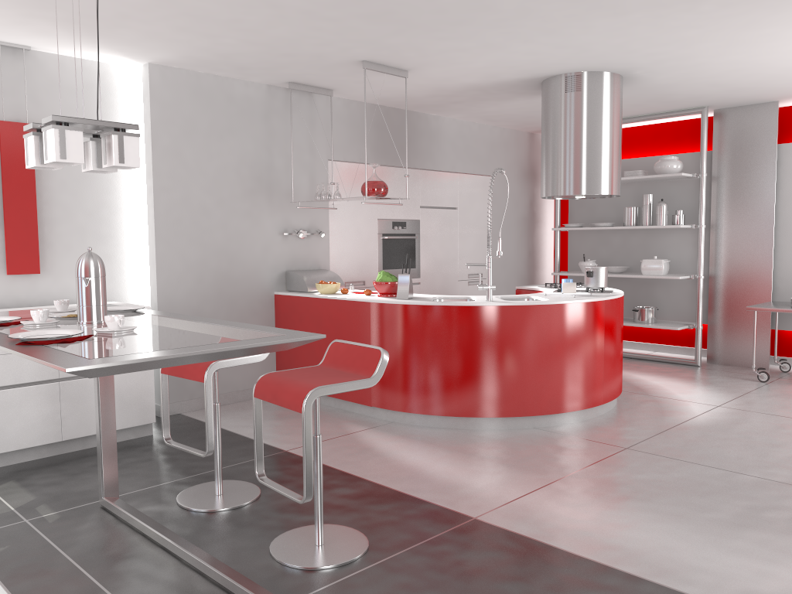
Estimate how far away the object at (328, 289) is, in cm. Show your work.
Edges: (316, 288), (340, 287)
True size ≈ 19.2 cm
Apparent size = √((340 − 316)² + (288 − 287)²) = 24 px
Focal length ≈ 690 px
Distance = focal length × true size / apparent size = 690 × 19.2 / 24 = 552.0 cm
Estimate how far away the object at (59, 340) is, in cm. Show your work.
Edges: (16, 343), (89, 337)
True size ≈ 22.3 cm
Apparent size = √((89 − 16)² + (343 − 337)²) = 73 px
Distance = focal length × true size / apparent size = 690 × 22.3 / 73 = 210.8 cm
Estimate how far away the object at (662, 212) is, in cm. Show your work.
Edges: (661, 199), (661, 226)
True size ≈ 26.9 cm
Apparent size = 226 − 199 = 27 px
Distance = focal length × true size / apparent size = 690 × 26.9 / 27 = 687.4 cm
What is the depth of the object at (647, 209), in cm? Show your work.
Edges: (647, 193), (646, 225)
True size ≈ 33.5 cm
Apparent size = √((647 − 646)² + (225 − 193)²) = 32 px
Distance = focal length × true size / apparent size = 690 × 33.5 / 32 = 722.3 cm
